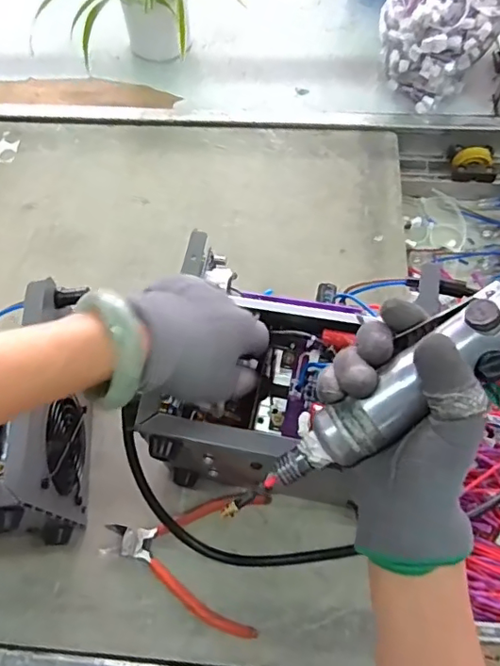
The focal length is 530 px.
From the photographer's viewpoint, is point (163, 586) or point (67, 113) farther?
point (67, 113)

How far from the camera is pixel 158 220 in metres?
0.637

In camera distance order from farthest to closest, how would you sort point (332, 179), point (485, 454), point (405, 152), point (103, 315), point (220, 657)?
point (405, 152)
point (332, 179)
point (485, 454)
point (220, 657)
point (103, 315)

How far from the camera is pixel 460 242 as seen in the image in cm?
68.4

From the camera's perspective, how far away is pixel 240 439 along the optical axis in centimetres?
40.5

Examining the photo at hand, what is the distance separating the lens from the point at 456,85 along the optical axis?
2.205ft

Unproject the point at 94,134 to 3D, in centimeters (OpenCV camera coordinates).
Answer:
(-20.8, -26.8, 69.0)

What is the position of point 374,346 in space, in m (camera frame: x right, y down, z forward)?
(0.075, 0.007, 0.322)

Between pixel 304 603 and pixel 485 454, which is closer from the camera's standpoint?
pixel 304 603

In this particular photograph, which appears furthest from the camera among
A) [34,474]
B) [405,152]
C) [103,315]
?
[405,152]

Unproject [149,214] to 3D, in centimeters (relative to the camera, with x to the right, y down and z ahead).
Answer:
(-12.4, -14.8, 64.3)

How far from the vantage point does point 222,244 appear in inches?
24.33

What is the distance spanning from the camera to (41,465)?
0.402 metres

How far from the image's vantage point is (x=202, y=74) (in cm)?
72.9

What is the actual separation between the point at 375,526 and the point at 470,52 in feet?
1.857

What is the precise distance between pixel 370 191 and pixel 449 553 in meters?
0.448

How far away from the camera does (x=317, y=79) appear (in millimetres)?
727

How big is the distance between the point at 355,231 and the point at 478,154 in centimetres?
21.3

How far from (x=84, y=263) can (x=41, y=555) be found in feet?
1.030

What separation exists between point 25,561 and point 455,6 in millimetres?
749

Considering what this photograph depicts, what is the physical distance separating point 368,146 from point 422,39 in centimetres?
13.4

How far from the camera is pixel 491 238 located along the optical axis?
2.254ft

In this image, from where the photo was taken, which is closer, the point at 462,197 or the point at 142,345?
the point at 142,345
